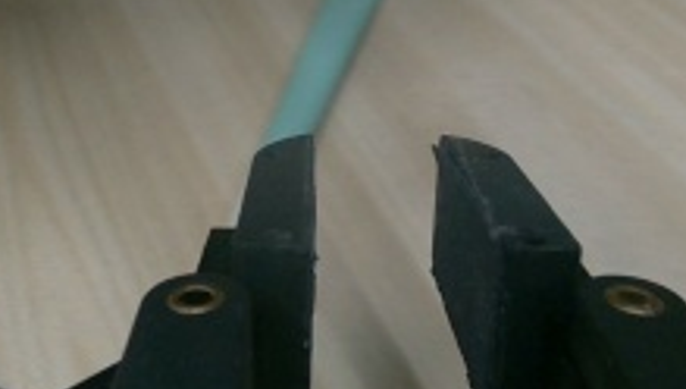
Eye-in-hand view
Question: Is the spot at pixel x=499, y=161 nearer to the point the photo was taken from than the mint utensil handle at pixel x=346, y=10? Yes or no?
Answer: yes

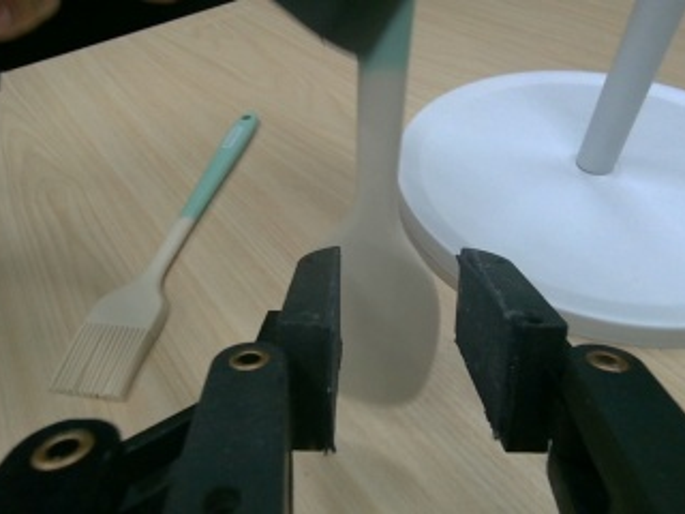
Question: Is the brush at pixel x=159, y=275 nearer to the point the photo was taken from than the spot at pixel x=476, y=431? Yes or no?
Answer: no

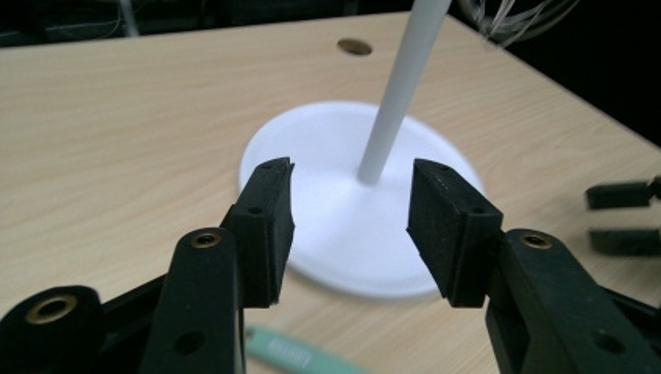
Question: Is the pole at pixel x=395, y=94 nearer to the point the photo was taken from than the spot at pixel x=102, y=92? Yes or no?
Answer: yes

